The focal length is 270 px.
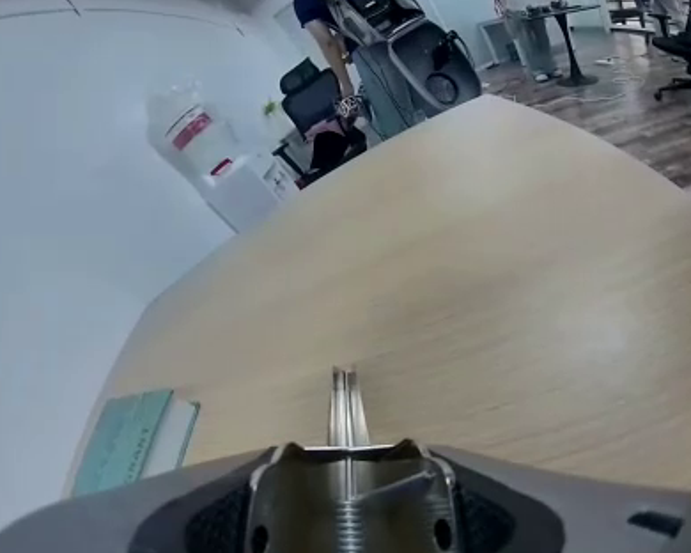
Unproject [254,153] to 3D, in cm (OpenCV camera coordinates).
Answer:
(-41.6, -57.7, 117.4)

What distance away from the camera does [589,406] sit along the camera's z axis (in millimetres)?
80

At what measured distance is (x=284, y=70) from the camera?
122.86 inches

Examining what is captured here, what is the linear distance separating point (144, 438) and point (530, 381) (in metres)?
0.292

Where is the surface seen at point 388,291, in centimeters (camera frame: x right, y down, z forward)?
(3.2, 1.1, 19.5)

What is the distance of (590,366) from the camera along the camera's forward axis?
0.296 ft

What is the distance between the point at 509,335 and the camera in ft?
0.403

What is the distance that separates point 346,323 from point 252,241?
336 millimetres

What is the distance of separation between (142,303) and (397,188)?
2.750 feet

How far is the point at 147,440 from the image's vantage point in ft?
0.564

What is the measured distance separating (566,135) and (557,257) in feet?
0.583

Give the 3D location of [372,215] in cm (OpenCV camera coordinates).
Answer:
(3.0, -6.7, 29.1)

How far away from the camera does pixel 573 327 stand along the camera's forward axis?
107mm

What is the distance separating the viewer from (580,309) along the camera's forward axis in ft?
0.361

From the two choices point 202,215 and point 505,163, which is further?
point 202,215

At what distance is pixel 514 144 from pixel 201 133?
120.4cm

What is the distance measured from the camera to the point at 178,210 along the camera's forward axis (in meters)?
1.010

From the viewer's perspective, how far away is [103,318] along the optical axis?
1.969 feet

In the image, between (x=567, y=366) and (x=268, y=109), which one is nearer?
(x=567, y=366)

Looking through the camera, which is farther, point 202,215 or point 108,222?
point 202,215

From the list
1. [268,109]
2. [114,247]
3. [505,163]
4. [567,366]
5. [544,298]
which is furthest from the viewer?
[268,109]

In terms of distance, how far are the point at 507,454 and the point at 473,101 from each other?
505 mm

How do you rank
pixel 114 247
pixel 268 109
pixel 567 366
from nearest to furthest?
pixel 567 366, pixel 114 247, pixel 268 109
